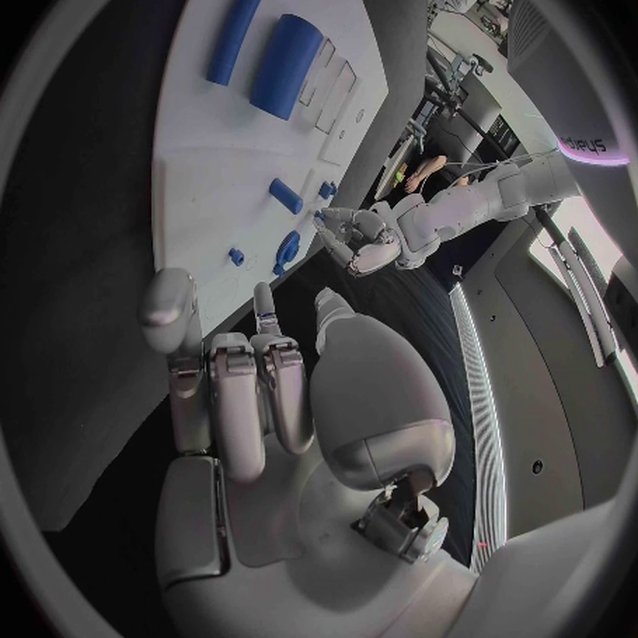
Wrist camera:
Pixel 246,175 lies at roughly 137 millimeters from the camera.
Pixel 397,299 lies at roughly 1566 millimeters from the camera.
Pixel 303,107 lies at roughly 146 millimeters from the camera.
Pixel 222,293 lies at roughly 237 millimeters from the camera.
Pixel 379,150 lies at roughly 495 millimeters from the camera.
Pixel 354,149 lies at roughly 317 millimeters from the camera.
